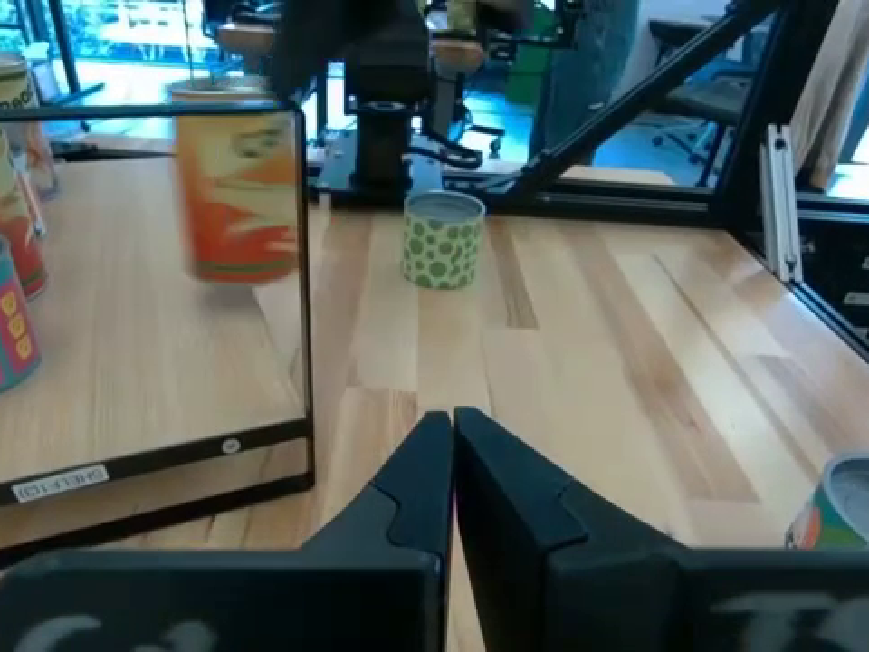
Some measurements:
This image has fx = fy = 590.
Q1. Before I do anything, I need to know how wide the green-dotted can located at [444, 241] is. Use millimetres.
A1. 60 millimetres

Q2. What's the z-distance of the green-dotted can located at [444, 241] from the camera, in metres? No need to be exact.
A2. 0.44 metres

